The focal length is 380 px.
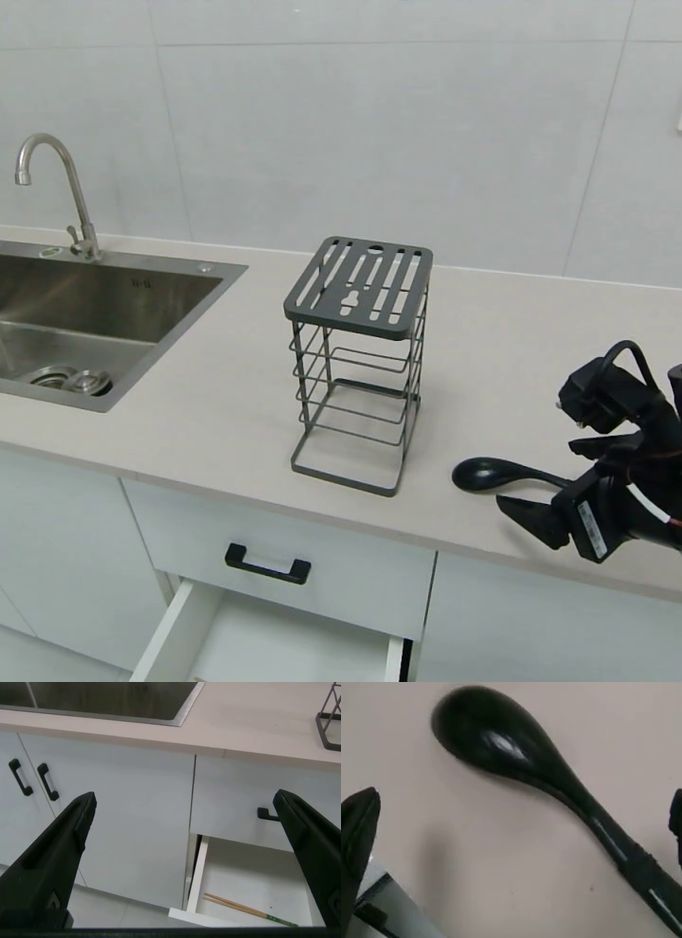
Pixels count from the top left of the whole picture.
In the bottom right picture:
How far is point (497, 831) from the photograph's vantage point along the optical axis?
179 millimetres

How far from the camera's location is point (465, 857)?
6.85 inches

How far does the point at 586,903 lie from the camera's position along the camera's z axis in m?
0.178

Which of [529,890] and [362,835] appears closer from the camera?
[362,835]

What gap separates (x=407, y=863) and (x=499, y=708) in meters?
0.081

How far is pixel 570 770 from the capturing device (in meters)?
0.173

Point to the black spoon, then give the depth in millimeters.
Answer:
(561, 785), 170 millimeters

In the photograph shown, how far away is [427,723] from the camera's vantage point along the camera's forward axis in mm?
185

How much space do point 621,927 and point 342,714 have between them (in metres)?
0.166

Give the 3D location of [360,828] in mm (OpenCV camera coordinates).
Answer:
(-40, 5, 99)

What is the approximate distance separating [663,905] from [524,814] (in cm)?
7.4

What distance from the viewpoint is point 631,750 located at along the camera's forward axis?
198 millimetres

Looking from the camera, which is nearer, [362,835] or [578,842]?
[362,835]

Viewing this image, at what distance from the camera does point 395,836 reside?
0.563 ft

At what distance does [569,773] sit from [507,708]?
0.040m

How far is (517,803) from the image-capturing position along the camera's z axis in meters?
0.183

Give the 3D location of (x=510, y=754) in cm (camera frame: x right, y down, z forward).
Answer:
(-0.1, -2.4, 16.7)
